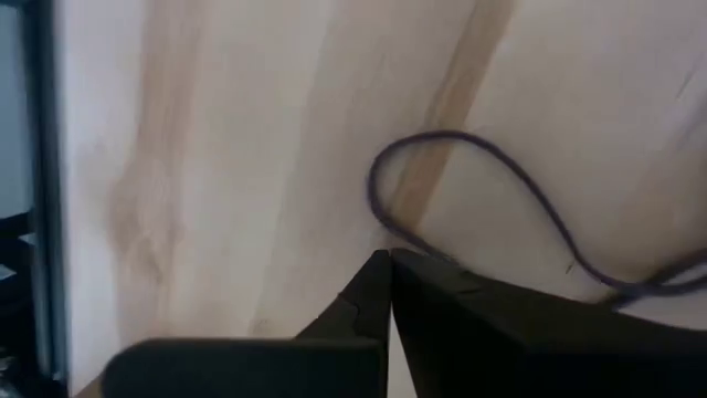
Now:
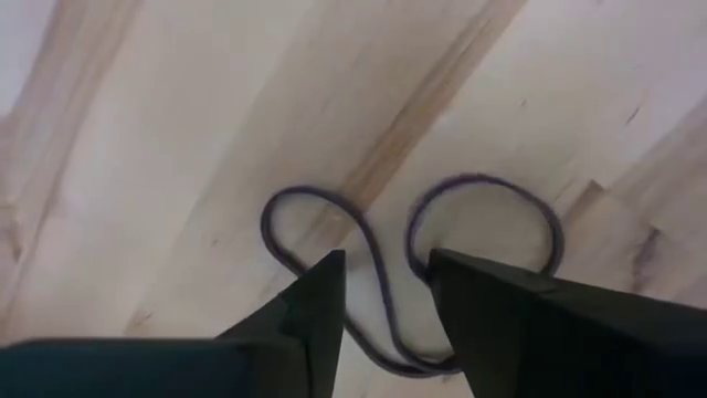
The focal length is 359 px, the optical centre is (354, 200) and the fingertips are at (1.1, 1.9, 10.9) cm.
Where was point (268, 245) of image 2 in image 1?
[376, 212]
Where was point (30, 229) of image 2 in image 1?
[164, 256]
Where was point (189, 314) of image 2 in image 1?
[300, 307]
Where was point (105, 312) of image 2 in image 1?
[232, 316]
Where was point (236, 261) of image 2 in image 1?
[338, 238]
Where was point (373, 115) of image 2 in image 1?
[430, 64]
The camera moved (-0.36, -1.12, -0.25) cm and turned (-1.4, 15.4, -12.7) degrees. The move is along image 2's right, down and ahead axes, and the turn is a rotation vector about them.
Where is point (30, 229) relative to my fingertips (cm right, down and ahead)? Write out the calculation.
Same point in image 1: (164, 256)
Lens distortion: small
With the camera's turn undone = (164, 256) rotated by (1.4, -15.4, 12.7) degrees = (8, 194)
Parallax in y = 194 - 229 = -35 px
Pixels from centre = 194 - 200 = -6 px
Depth = (focal length * move down - pixels from centre * move ahead) / parallax = (359 * (-1.12) - (-6) * (-0.25)) / (-35) = (-402.08 - 1.5) / (-35) = -403.58 / (-35) = 11.5 cm
Right of the camera = (x - centre x) * depth / focal length = (30 - 354) * 11.5 / 359 = -10.4 cm
Down from the camera = (y - centre y) * depth / focal length = (229 - 200) * 11.5 / 359 = 0.9 cm
From the fingertips = (right, down, depth) - fingertips = (-10.4, 0.9, 11.5) - (1.1, 1.9, 10.9) = (-11.5, -1.0, 0.6) cm
Would the fingertips close on that exact spot? no
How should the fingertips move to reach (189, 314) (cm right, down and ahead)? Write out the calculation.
Same point in image 1: (300, 307)
Lens distortion: small
With the camera's turn undone = (300, 307) rotated by (1.4, -15.4, 12.7) degrees = (172, 280)
Parallax in y = 280 - 314 = -34 px
Pixels from centre = 280 - 200 = 80 px
Depth = (focal length * move down - pixels from centre * move ahead) / parallax = (359 * (-1.12) - 80 * (-0.25)) / (-34) = (-402.08 - (-20)) / (-34) = -382.08 / (-34) = 11.2 cm
Right of the camera = (x - centre x) * depth / focal length = (189 - 354) * 11.2 / 359 = -5.1 cm
Down from the camera = (y - centre y) * depth / focal length = (314 - 200) * 11.2 / 359 = 3.6 cm
From the fingertips = (right, down, depth) - fingertips = (-5.1, 3.6, 11.2) - (1.1, 1.9, 10.9) = (-6.2, 1.7, 0.3) cm
Would the fingertips close on that exact spot? no
